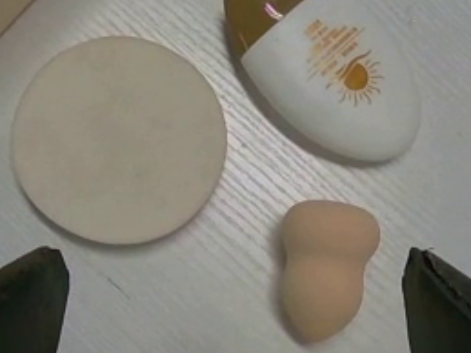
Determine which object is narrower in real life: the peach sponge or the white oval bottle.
the peach sponge

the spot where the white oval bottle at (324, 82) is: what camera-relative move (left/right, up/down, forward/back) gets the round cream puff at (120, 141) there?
8.4 centimeters right, 2.4 centimeters up, 0.0 centimeters forward

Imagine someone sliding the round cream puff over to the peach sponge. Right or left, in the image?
right

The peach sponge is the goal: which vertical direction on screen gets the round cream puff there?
down

